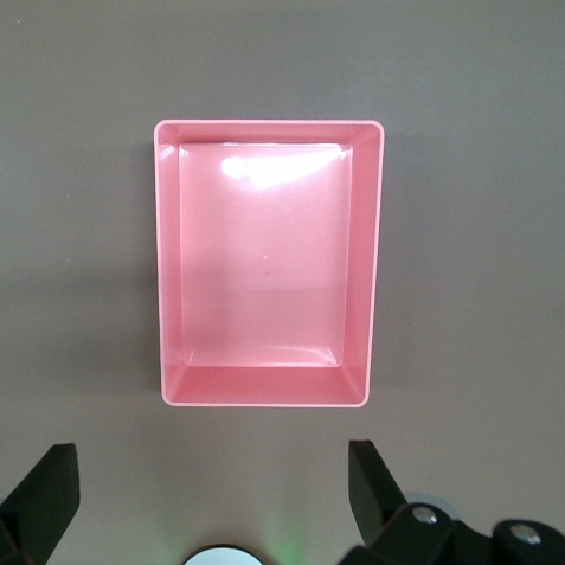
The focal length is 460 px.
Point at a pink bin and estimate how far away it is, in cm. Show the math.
Location: (169, 263)
Opposite edges: (268, 121), (268, 405)
Apparent span = 405 − 121 = 284 px
Actual span ≈ 32.2 cm
Distance from the camera = focal length × actual span ÷ apparent span = 460 × 32.2 ÷ 284 = 52.2 cm
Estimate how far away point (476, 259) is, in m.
0.595
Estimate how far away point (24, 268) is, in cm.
60.8
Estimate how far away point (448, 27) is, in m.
0.540
